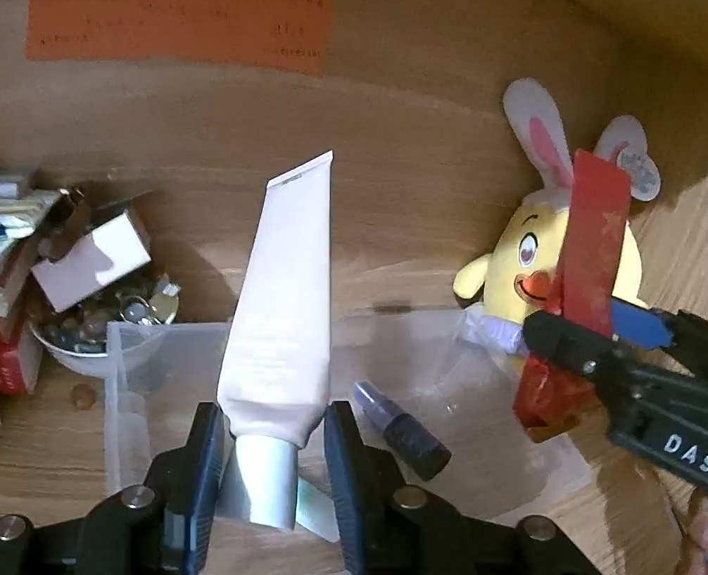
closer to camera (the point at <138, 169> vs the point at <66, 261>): point at <66, 261>
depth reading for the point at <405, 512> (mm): 74
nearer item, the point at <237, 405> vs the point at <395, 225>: point at <237, 405>
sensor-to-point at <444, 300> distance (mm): 465
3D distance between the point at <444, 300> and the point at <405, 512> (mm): 401
